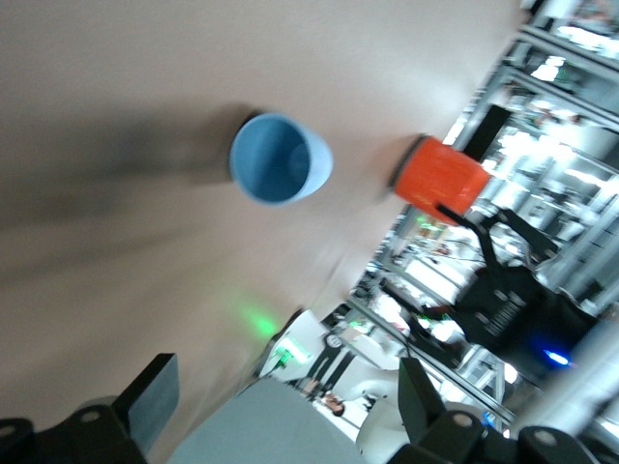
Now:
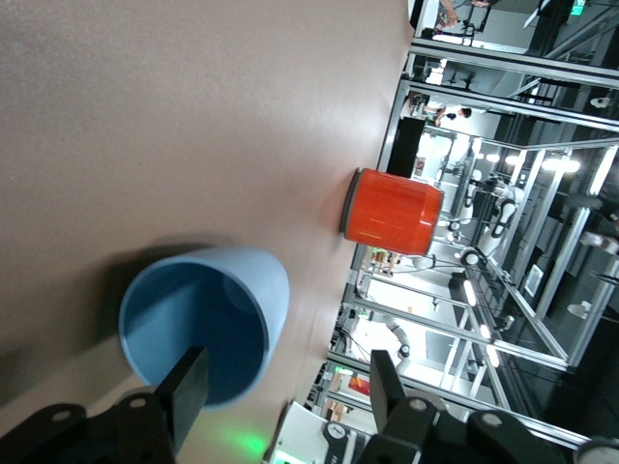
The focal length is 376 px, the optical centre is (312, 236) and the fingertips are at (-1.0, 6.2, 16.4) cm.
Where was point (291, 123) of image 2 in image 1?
[367, 69]
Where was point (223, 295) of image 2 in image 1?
[286, 165]
